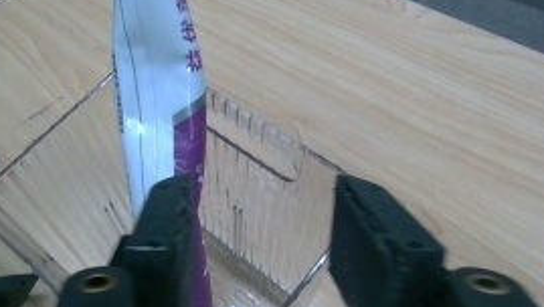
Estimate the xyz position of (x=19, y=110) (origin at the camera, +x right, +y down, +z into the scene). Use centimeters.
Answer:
(-18.8, -3.3, 31.0)

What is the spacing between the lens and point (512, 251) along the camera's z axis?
0.852 feet

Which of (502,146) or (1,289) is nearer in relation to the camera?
(1,289)

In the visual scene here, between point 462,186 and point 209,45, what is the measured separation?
0.698 ft

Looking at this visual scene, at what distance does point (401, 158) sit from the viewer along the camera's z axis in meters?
0.295

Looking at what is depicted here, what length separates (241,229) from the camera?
219mm

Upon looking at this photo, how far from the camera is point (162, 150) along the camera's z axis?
6.44 inches

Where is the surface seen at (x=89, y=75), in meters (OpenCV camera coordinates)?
(-0.141, -0.060, 0.331)

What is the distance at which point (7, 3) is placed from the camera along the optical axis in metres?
0.386

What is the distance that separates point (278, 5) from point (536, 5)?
1279mm

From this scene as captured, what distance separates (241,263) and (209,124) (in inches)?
3.89

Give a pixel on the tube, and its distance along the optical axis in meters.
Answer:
(158, 91), 0.159 meters

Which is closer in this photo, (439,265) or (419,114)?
(439,265)

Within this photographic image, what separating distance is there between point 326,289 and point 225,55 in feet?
0.653

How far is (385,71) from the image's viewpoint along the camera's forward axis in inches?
13.52

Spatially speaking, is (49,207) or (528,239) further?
(528,239)

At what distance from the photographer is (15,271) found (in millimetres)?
239

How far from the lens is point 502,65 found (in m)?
0.350
